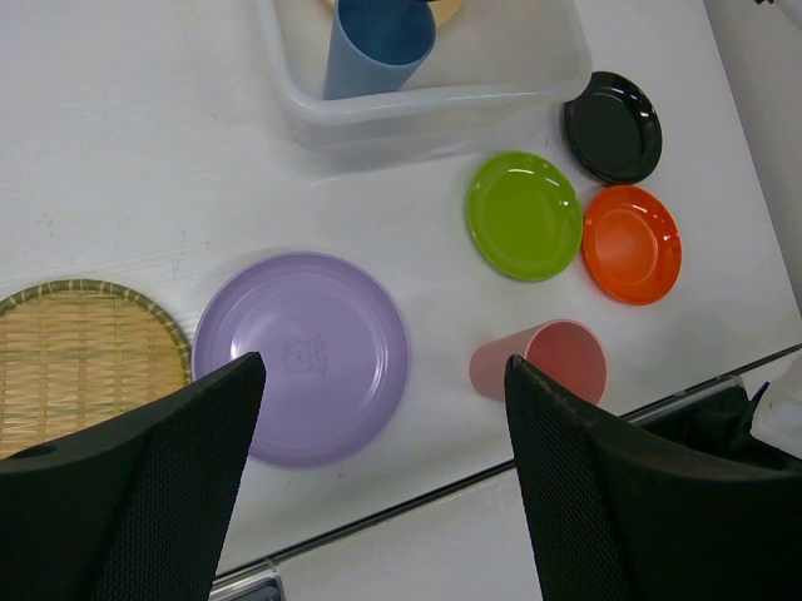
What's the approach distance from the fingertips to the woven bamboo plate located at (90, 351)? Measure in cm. 14.6 centimeters
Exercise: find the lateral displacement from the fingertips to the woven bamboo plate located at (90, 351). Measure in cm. 25.6 centimeters left
